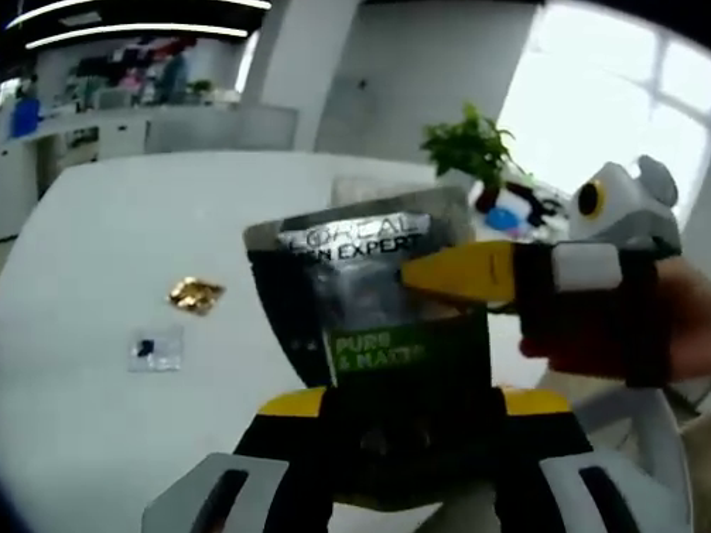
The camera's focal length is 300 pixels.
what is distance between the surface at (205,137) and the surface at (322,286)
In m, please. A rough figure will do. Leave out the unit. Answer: 1.23
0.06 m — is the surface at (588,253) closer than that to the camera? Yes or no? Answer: No
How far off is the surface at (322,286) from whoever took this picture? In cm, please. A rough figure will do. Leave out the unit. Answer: 14
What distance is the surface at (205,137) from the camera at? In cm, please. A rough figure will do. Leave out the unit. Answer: 106
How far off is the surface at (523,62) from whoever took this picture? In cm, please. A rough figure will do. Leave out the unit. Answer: 178
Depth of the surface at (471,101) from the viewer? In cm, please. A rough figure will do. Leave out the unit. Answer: 219
